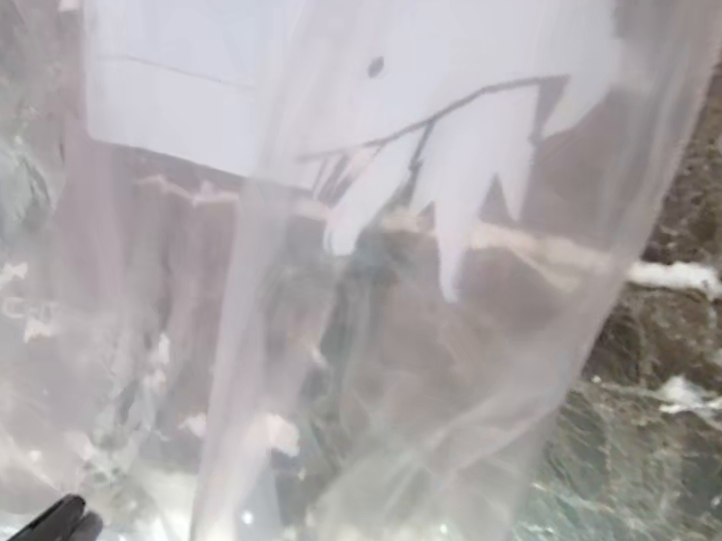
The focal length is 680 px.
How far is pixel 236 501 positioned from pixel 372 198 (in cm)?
10.4

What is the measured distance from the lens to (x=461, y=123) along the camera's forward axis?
0.575 feet

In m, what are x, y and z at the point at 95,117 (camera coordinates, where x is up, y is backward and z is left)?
(0.048, -0.220, 0.090)

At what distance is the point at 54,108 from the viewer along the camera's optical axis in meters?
0.226

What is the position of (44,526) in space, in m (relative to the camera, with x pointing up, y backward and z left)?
(-0.055, -0.147, 0.073)

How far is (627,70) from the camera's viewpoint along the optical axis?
0.161 metres

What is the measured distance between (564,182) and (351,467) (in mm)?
95

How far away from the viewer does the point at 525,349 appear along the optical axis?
17.8cm

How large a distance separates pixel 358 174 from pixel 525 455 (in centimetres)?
8.2

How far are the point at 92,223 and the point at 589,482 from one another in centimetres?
17.1

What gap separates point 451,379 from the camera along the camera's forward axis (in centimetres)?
18.6

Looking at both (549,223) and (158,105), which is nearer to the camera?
(549,223)

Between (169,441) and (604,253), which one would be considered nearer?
(604,253)

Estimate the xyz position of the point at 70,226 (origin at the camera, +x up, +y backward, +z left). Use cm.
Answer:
(1.4, -23.1, 10.4)

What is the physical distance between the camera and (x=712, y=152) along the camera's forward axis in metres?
0.158

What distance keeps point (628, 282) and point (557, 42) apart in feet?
0.180

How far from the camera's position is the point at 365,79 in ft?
0.600

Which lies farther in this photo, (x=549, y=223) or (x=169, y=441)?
(x=169, y=441)

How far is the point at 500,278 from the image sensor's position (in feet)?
0.582

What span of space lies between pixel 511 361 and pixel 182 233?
10.7cm

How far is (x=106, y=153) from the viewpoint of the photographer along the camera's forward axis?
22.0 cm
